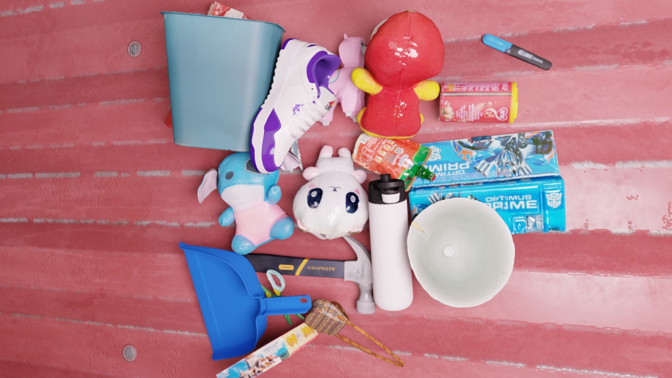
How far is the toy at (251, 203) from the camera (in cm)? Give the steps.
Edge pixels: (227, 155), (285, 239)
True span parallel to the image plane ≈ 19.2 cm
Span in the image = √((285 - 227)² + (239 - 155)²) = 102 px
Focal length ≈ 480 px
Depth = focal length × true span / span in the image = 480 × 19.2 / 102 = 90.4 cm
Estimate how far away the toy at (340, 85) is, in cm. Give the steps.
Edge pixels: (345, 33), (326, 125)
True span parallel to the image plane ≈ 17.3 cm
Span in the image = √((345 - 326)² + (125 - 33)²) = 94 px
Depth = focal length × true span / span in the image = 480 × 17.3 / 94 = 88.3 cm
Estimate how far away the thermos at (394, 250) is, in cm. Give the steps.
Edge pixels: (385, 173), (394, 311)
True span parallel to the image plane ≈ 23.0 cm
Span in the image = √((394 - 385)² + (311 - 173)²) = 138 px
Depth = focal length × true span / span in the image = 480 × 23.0 / 138 = 80.0 cm
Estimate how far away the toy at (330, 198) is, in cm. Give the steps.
Edge pixels: (329, 145), (329, 239)
True span parallel to the image plane ≈ 17.0 cm
Span in the image = 239 - 145 = 94 px
Depth = focal length × true span / span in the image = 480 × 17.0 / 94 = 86.8 cm
